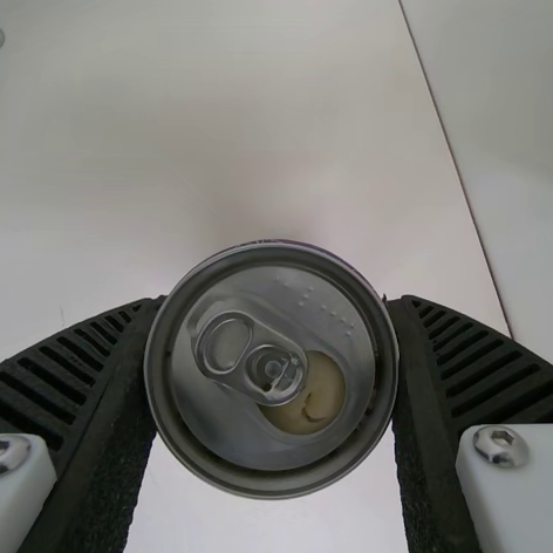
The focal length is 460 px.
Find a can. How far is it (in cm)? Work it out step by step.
Position in the image: (272, 356)
Edges: (271, 240), (271, 497)
Size in pixels = 497 - 240 = 257 px
Real size ≈ 5.3 cm
Distance = focal length × real size / size in pixels = 460 × 5.3 / 257 = 9.5 cm
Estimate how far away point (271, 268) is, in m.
0.10
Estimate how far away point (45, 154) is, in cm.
24.4
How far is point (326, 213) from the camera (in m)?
0.26
